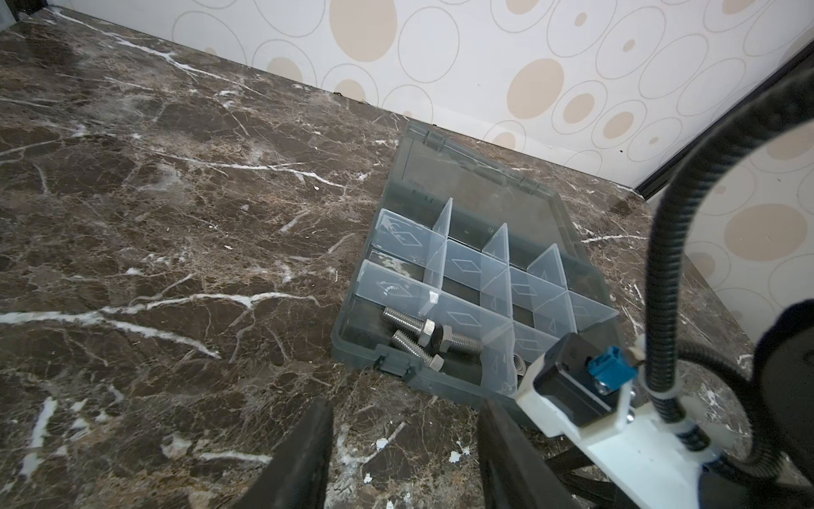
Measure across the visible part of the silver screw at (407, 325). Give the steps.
Physical span ~ 4.8 cm
Opposite edges: (383, 316), (431, 335)
Span in pixels = sqrt((431 - 383)**2 + (335 - 316)**2) = 52 px
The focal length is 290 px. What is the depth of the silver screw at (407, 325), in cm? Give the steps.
Distance = focal length * physical span / span in pixels = 290 * 4.8 / 52 = 26.8 cm
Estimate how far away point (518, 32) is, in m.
0.479
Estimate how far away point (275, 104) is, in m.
0.415
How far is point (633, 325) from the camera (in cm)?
41.1
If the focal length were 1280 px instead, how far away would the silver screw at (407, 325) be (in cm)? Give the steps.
Distance = focal length * physical span / span in pixels = 1280 * 4.8 / 52 = 118.2 cm
